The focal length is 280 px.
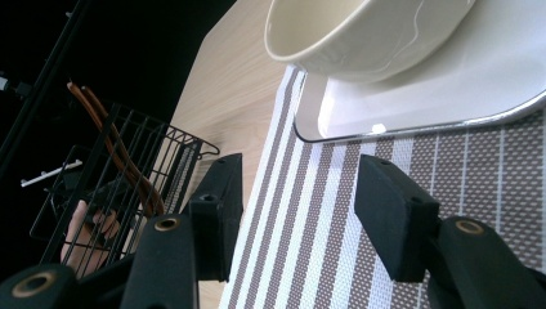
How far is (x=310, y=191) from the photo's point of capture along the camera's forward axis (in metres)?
0.194

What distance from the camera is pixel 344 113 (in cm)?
19.1

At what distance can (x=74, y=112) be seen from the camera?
3.515ft

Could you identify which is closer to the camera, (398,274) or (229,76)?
(398,274)

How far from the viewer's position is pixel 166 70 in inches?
49.24

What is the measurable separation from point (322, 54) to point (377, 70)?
32mm

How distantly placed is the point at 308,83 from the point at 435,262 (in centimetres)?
17.0

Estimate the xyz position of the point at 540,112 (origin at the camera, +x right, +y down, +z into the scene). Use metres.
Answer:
(0.101, -0.016, 0.105)

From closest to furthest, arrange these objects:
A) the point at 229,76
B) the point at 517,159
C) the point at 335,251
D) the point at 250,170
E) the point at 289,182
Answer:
the point at 517,159, the point at 335,251, the point at 289,182, the point at 250,170, the point at 229,76

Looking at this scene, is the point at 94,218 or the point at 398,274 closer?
the point at 398,274

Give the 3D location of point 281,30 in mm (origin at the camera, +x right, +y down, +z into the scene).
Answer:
(6, -80, 180)

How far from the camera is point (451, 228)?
63mm

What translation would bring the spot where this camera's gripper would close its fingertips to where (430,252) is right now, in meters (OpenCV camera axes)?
(0.029, 0.017, -0.045)

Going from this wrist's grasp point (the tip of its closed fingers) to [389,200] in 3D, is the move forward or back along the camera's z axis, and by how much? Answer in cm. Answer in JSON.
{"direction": "back", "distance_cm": 3.5}

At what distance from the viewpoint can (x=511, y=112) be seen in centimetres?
9.7

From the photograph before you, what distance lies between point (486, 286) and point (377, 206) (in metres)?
0.037

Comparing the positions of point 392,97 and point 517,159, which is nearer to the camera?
point 517,159

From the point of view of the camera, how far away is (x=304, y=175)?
0.206 metres

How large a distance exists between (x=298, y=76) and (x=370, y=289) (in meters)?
0.192

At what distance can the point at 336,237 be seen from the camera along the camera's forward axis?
162mm

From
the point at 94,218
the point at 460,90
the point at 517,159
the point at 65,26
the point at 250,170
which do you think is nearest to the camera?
the point at 517,159

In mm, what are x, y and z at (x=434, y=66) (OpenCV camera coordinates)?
(86, -47, 147)

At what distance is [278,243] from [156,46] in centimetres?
126.5

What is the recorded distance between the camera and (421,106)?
146 mm

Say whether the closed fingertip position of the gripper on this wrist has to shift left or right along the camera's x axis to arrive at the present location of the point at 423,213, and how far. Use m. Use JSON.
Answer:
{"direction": "right", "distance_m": 0.028}

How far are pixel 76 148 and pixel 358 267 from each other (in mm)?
1227

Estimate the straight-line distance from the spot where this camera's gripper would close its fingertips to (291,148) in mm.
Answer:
120
